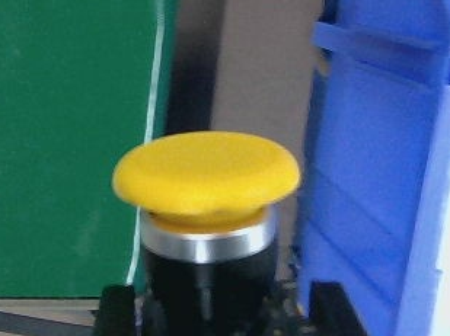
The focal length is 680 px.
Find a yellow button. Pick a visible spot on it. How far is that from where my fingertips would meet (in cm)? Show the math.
Where the fingertips would meet: pixel (221, 325), depth: about 16.0 cm
Yellow button: pixel (200, 179), depth: about 14.0 cm
Ahead = object depth - fingertip depth = 14.0 - 16.0 = -2.0 cm
Right of the fingertips: about -0.6 cm
Down from the fingertips: about -3.7 cm
Total distance = sqrt(ahead^2 + right^2 + down^2) = sqrt((-2.0)^2 + (-0.6)^2 + (-3.7)^2) = 4.2 cm
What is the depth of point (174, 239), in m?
0.136
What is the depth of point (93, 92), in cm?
30.4
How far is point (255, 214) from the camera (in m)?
0.142
